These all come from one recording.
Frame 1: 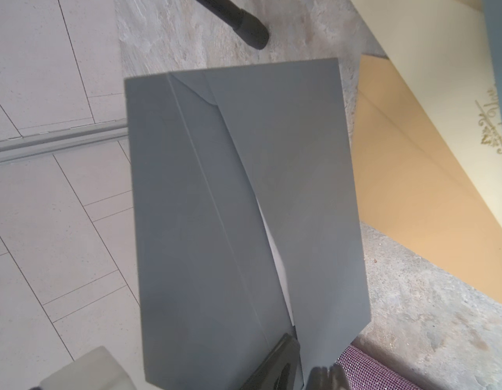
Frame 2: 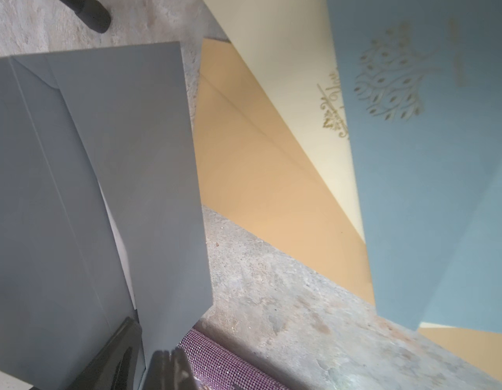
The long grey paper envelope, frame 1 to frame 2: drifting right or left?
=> Left
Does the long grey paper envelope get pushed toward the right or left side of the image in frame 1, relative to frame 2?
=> Right
